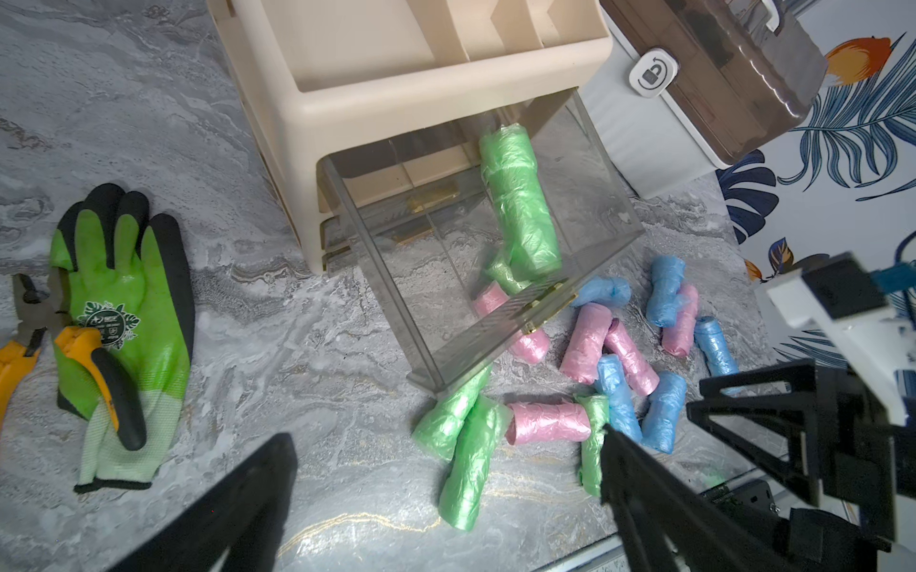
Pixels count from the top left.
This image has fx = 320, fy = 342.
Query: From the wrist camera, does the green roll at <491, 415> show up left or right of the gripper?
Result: Right
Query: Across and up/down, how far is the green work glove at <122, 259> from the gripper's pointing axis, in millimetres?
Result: 289 mm left, then 31 mm down
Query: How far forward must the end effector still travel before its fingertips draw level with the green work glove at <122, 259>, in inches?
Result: Roughly 7.6 in
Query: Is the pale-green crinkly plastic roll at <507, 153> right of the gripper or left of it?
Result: Right
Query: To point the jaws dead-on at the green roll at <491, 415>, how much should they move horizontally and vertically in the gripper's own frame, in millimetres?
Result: 43 mm right, then 195 mm down
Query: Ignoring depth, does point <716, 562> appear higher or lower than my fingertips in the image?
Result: Lower
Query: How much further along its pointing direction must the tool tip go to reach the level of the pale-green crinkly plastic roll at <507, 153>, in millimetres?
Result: Roughly 177 mm
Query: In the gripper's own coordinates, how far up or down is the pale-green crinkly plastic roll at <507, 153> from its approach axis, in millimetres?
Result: 55 mm up
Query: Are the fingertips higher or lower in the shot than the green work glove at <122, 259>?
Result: Lower
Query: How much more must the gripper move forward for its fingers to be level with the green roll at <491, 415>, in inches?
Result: Roughly 6.9 in
